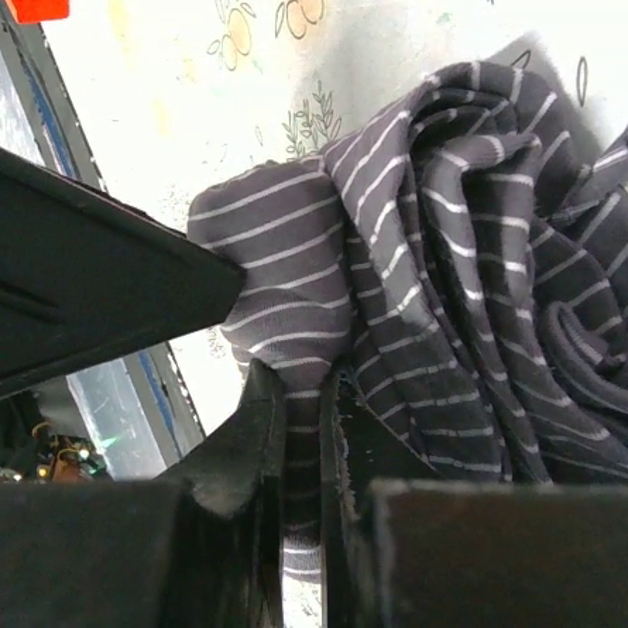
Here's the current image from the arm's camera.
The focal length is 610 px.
Input: Relative to my fingertips, how far to the side is the grey striped underwear?
A. 21 millimetres to the left
B. 21 millimetres to the right
Output: B.
